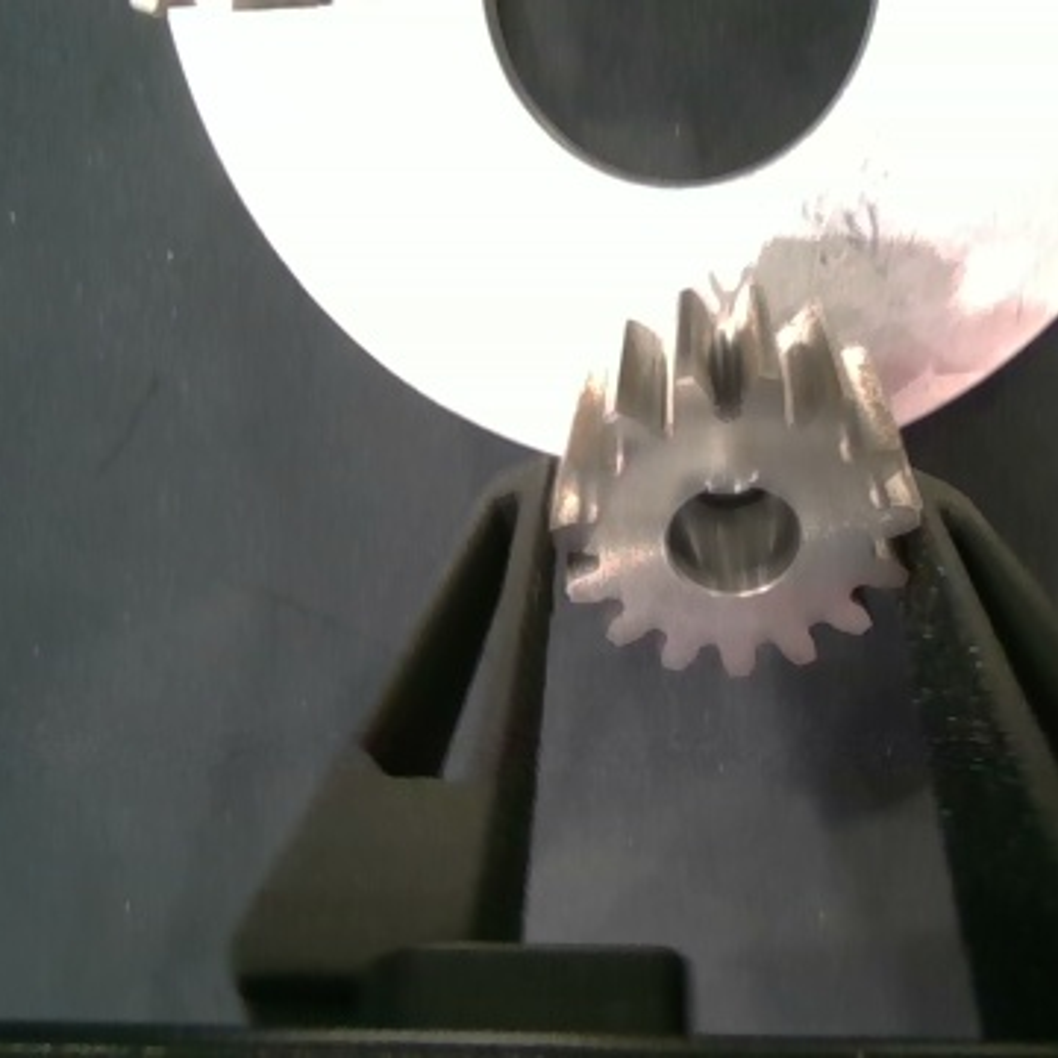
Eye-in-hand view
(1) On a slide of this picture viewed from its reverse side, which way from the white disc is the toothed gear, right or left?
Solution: right
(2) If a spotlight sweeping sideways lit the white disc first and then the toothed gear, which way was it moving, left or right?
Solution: left
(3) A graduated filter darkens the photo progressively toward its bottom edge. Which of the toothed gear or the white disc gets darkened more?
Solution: the toothed gear
